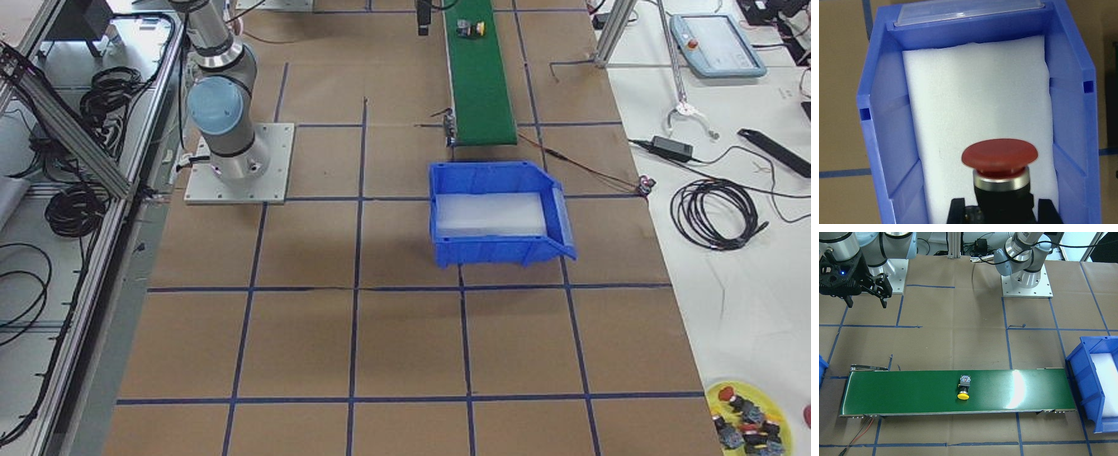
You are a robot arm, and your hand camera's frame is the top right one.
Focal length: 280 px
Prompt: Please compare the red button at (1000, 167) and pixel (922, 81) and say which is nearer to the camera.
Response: The red button at (1000, 167) is the nearer one.

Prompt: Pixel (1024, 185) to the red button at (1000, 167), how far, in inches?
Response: 0.7in or so.

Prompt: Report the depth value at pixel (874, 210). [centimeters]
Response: About 40.5cm from the camera.

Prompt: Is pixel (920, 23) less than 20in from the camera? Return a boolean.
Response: True

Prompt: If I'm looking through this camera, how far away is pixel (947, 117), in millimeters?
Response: It's about 344mm away.

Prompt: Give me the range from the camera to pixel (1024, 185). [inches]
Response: It's 6.1in away.

